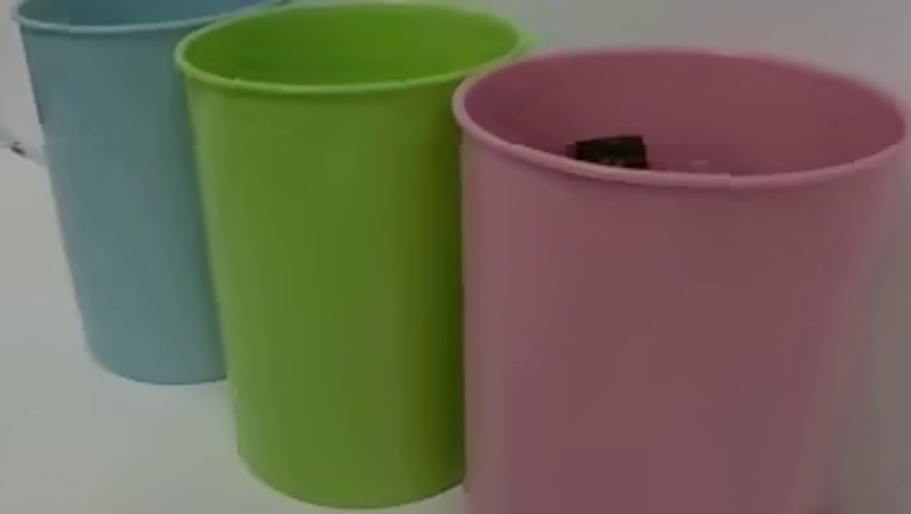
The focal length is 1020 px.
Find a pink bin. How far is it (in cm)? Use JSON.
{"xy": [636, 399], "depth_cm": 35.4}
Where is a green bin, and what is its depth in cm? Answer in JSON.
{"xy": [326, 174], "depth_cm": 42.9}
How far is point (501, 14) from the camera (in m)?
0.533
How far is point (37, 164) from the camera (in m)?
0.992
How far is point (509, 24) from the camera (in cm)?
49.4
